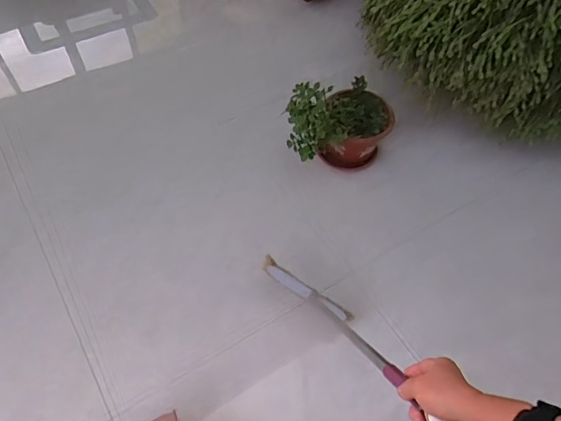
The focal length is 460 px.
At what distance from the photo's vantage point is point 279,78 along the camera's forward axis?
7.831 feet

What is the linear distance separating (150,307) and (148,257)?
6.73 inches

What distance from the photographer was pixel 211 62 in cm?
244.2

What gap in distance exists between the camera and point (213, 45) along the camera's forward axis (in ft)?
8.225

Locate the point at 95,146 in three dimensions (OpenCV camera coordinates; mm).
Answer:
(-724, -250, 1779)

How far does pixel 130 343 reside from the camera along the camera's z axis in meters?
1.333

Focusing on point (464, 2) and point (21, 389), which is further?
point (464, 2)

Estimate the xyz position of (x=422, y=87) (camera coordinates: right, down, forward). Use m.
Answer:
(0.508, -0.440, 1.632)

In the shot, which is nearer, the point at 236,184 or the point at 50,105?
the point at 236,184

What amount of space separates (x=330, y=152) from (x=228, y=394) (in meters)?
0.916

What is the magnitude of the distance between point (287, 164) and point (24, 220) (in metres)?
0.921

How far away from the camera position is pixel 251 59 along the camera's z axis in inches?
96.95

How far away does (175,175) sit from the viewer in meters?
1.683

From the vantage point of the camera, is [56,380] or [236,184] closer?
[56,380]

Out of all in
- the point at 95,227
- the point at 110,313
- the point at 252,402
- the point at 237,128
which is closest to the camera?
the point at 252,402

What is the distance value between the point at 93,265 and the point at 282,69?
4.913ft

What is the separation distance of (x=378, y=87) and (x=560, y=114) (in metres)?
0.641

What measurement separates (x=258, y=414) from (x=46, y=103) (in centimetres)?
152.2

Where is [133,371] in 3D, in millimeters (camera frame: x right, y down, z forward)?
(-414, 453, 1285)

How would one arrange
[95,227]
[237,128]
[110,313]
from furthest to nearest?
[237,128] → [95,227] → [110,313]

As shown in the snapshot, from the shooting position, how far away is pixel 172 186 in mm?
1646

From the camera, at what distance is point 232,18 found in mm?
2452

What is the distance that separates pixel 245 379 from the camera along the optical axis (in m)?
1.260
